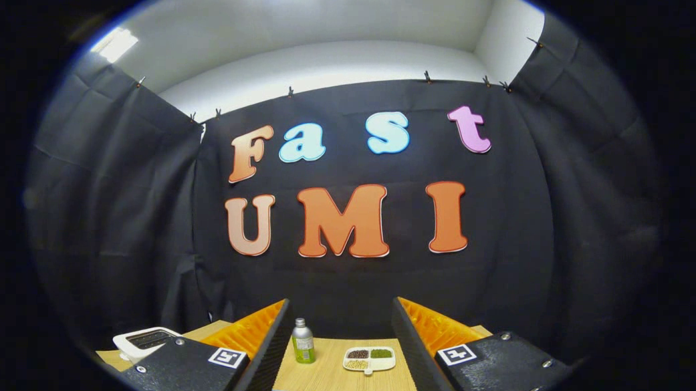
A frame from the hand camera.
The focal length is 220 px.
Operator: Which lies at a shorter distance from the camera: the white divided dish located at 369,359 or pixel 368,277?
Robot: white divided dish located at 369,359
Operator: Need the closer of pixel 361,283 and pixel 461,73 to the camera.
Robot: pixel 361,283
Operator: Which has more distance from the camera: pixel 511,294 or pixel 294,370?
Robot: pixel 511,294
